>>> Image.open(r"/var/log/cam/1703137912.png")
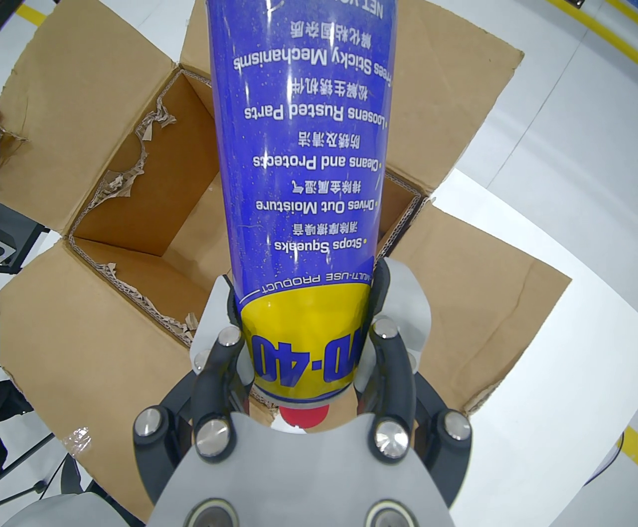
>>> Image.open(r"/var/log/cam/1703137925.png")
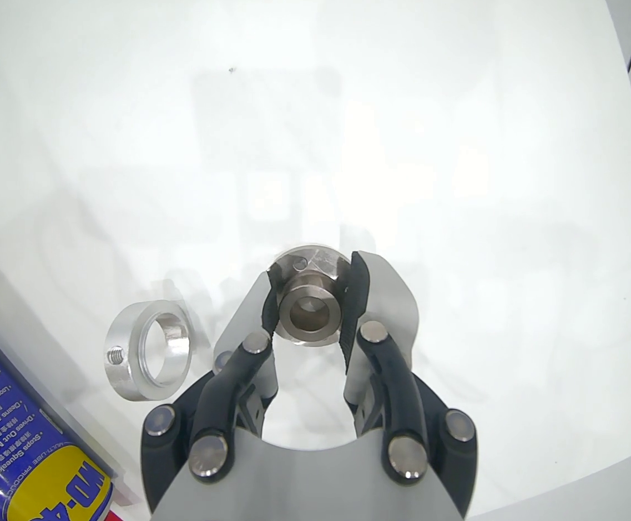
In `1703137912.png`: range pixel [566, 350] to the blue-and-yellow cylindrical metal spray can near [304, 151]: 0.481m.
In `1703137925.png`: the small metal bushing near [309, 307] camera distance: 0.121m.
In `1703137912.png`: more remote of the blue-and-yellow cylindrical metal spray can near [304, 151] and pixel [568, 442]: Pixel [568, 442].
